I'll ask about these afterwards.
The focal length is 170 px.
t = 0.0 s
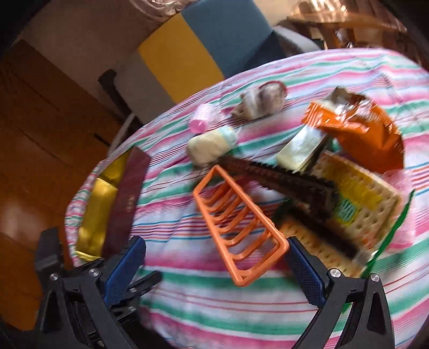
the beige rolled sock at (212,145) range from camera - 20.7 centimeters
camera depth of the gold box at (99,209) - 45.2 centimeters
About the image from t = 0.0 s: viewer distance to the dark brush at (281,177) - 12.4 centimeters
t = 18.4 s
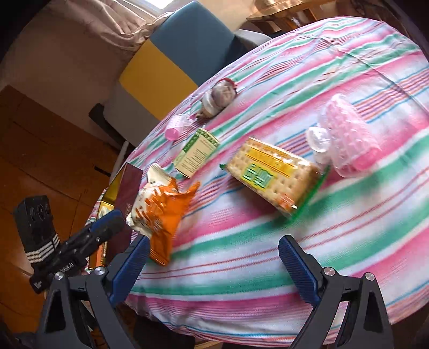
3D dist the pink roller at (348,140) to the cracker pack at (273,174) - 6.9 centimeters
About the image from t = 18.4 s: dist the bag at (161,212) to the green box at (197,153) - 9.8 centimeters
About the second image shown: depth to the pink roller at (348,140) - 8.2 centimeters
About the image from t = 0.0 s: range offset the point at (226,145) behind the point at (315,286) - 14.4 centimeters
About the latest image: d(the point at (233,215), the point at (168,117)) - 42.7 centimeters
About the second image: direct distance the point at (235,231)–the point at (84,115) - 186.3 centimeters
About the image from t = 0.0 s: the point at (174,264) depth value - 19.3 centimeters
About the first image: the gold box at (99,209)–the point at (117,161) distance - 19.1 centimeters
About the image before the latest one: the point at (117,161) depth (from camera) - 39.9 centimeters
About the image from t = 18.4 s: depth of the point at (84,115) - 117.2 centimeters
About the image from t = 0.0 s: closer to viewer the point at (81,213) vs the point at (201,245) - the point at (201,245)
